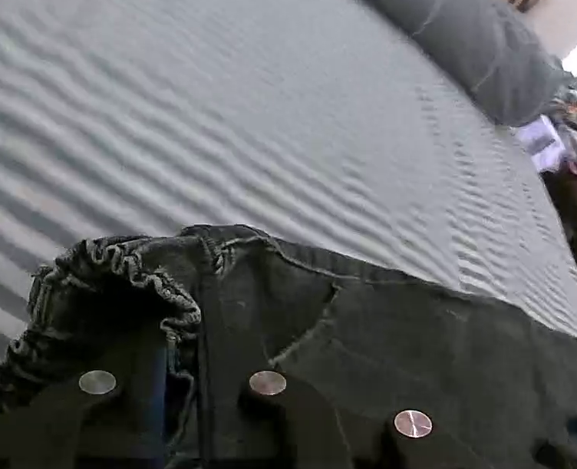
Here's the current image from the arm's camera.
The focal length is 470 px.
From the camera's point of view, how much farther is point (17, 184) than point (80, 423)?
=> 10 centimeters.
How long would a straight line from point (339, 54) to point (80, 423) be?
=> 49 centimeters.
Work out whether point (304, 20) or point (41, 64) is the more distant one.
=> Point (304, 20).
